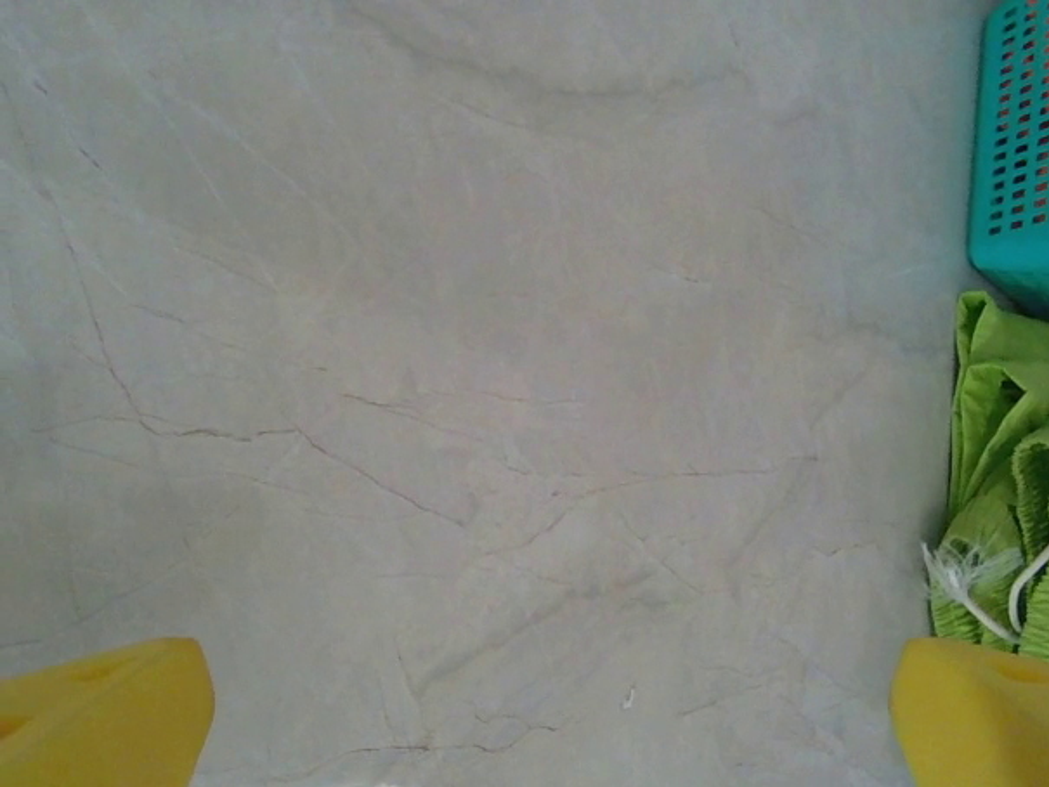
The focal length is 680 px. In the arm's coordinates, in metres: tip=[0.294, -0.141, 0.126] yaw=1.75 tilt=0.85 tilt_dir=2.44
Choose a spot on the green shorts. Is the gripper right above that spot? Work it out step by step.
Green shorts: at (1023, 468)
Going straight down, the gripper lands at: (270, 571)
Gap right in the image ~ 0.437 m
Gap up in the image ~ 0.015 m
Image right, in the arm's axes = (cos(yaw), sin(yaw)) = (cos(1.75), sin(1.75)) = (-0.178, 0.984)
Image up, in the arm's axes = (-sin(yaw), cos(yaw)) = (-0.984, -0.178)
Move = gap right * image right + gap up * image up = 0.437 * (-0.178, 0.984) + 0.015 * (-0.984, -0.178) = (-0.093, 0.427) m
New position = tip + move = (0.294, -0.141) + (-0.093, 0.427) = (0.201, 0.286) m
Distance to move = sqrt((-0.093)**2 + 0.427**2) = 0.437 m
Lined up (within 0.02 m)? 0.437 >= 0.02, so no
